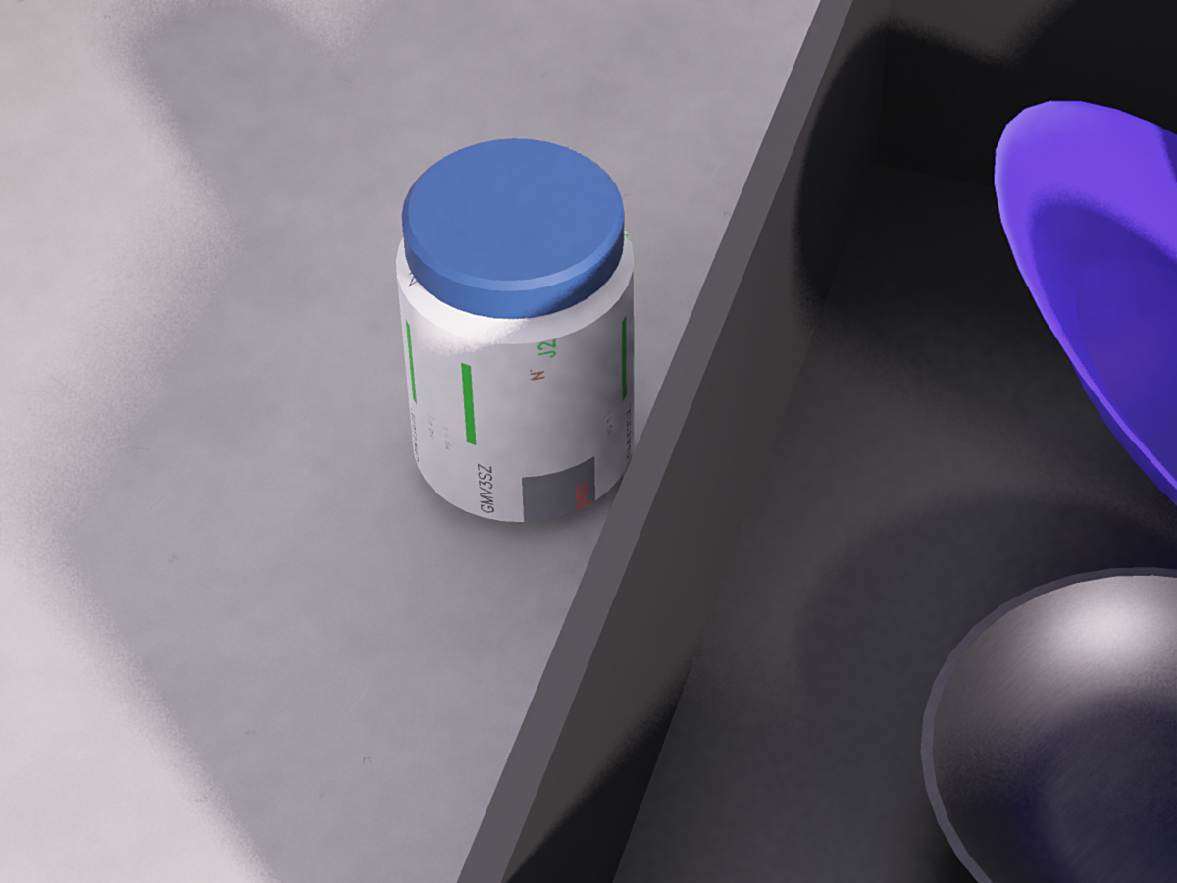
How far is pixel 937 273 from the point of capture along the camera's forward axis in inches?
33.75

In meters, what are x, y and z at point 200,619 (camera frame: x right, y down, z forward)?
(-0.114, 0.052, 0.768)

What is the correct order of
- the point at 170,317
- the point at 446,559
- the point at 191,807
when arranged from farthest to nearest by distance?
the point at 170,317 → the point at 446,559 → the point at 191,807

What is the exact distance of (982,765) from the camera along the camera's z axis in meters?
0.71

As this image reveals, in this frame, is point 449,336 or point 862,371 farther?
point 862,371

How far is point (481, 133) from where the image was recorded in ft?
2.99

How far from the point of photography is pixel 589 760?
0.63m

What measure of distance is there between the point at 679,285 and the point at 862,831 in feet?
0.72

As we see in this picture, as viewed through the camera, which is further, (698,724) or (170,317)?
(170,317)

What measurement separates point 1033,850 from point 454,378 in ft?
0.68

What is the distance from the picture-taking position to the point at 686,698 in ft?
2.44

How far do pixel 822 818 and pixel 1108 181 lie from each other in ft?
0.65

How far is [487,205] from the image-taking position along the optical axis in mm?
736

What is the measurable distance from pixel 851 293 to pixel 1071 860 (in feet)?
0.74

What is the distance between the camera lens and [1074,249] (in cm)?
71.7

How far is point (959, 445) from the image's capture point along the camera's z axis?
806mm

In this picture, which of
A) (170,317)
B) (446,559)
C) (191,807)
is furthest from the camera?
(170,317)

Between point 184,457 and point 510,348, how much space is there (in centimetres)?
13.6

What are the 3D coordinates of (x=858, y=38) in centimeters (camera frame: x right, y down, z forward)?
(8.2, -12.2, 79.5)

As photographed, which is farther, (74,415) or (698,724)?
(74,415)

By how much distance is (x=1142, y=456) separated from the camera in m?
0.66

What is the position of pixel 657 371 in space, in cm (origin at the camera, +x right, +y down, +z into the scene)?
(2.2, -2.2, 83.3)

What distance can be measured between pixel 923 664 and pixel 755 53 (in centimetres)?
27.9
